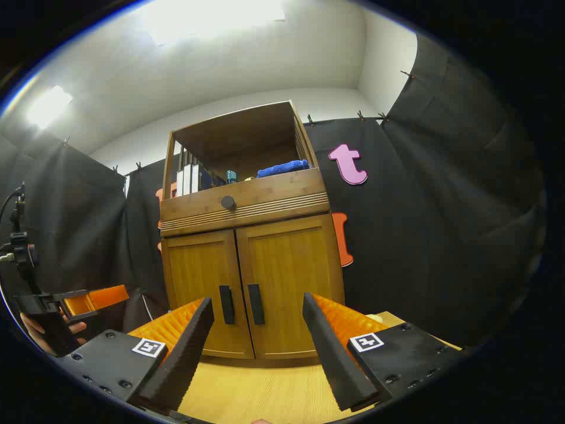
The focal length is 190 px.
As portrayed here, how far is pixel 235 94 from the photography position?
1954mm

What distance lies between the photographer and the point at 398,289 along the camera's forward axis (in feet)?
2.927

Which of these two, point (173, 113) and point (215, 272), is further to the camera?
point (173, 113)

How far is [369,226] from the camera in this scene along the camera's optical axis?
3.334ft

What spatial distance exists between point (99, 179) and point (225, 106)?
70.23 inches

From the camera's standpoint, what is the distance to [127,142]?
1835 mm

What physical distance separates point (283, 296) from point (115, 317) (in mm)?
1024

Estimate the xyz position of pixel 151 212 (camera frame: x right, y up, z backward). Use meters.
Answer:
(-0.858, -0.002, -1.030)

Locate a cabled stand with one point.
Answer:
(16, 235)

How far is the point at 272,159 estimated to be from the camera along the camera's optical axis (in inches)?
41.61

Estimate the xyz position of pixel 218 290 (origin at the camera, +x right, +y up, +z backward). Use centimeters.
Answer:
(-19.2, -27.6, -51.4)

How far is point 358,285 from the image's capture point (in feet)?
3.115

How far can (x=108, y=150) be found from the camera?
6.003 ft

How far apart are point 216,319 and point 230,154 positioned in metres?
0.988

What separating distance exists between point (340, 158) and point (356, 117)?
0.524 m

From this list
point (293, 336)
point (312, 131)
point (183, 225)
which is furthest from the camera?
point (312, 131)

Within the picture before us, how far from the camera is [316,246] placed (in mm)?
527

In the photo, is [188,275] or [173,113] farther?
[173,113]
